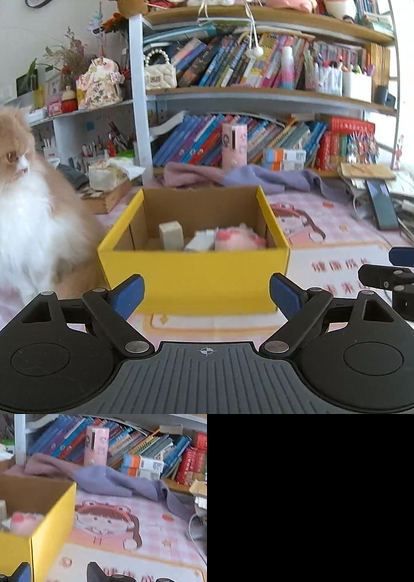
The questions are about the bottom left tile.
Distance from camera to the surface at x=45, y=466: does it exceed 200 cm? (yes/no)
No

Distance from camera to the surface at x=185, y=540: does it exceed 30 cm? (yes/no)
Yes

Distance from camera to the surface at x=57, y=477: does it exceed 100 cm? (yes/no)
No

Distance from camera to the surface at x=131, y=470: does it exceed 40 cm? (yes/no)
Yes

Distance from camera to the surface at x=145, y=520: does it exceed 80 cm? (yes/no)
No

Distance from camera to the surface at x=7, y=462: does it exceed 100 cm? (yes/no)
No

